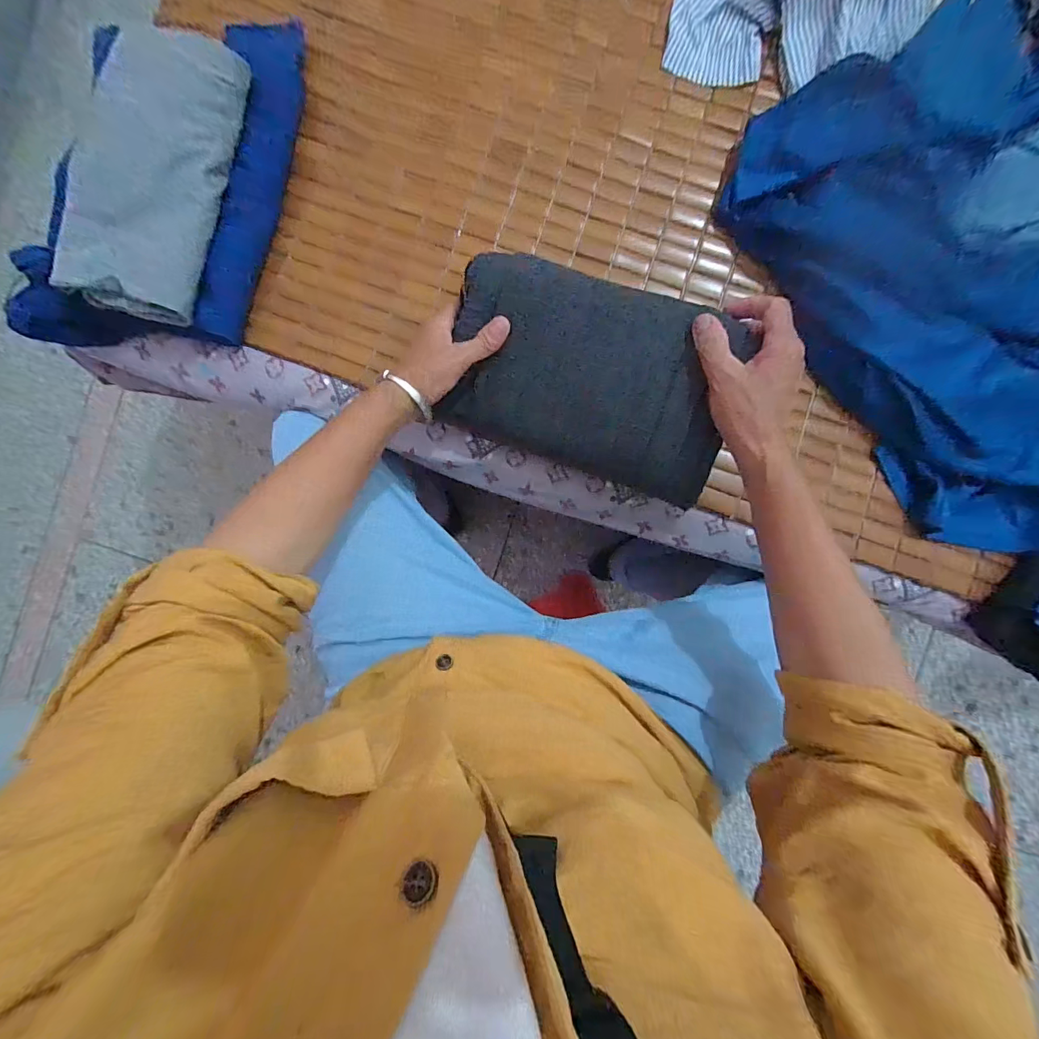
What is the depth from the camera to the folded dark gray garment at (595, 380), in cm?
41.1
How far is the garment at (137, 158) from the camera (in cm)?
41.4
